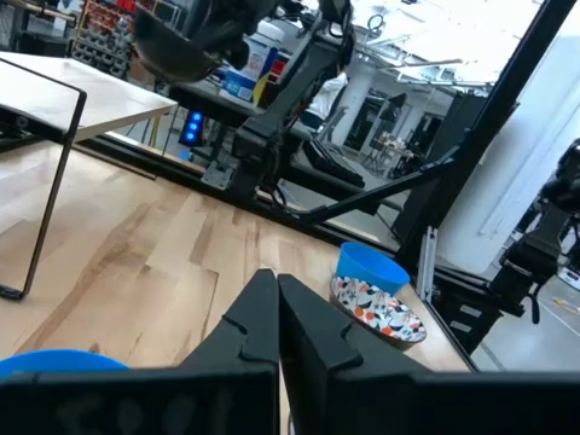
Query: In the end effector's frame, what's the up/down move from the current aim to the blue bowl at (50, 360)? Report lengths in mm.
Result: Nudge it 110 mm down.
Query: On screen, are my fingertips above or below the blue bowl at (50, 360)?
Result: In the image, the fingertips are above the blue bowl at (50, 360).
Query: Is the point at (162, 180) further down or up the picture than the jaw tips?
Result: In the picture, the point at (162, 180) appears further up.
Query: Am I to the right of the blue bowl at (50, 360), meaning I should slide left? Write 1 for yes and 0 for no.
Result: 1
